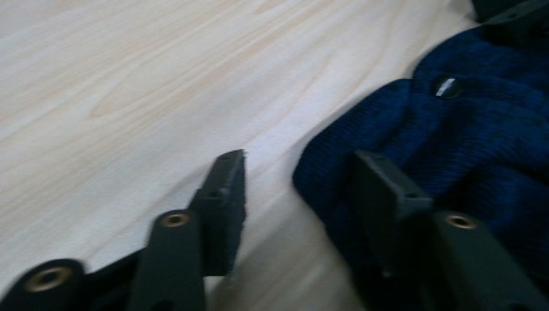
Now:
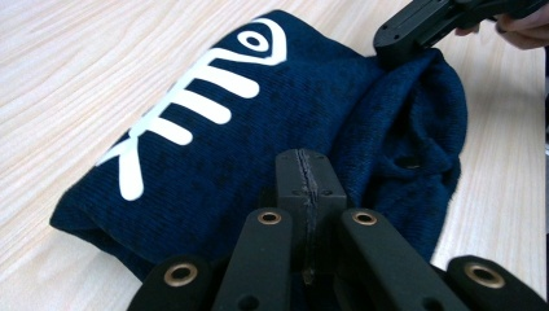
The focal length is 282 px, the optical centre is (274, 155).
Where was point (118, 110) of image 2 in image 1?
hidden
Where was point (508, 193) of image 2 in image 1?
out of view
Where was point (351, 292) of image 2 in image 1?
on the gripper
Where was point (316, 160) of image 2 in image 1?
moved
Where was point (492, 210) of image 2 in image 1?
out of view
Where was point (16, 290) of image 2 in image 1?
out of view
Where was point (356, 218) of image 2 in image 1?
on the gripper
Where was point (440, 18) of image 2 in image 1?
moved
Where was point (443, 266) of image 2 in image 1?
out of view
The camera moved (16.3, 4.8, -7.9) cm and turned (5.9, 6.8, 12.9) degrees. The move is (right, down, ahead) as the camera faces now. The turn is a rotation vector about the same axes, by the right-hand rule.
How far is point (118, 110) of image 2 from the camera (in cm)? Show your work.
In image 1: hidden, so can't triangulate
Depth ≈ 20.5 cm
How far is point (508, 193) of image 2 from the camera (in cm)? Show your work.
In image 1: out of view, so can't triangulate
Depth ≈ 20.4 cm
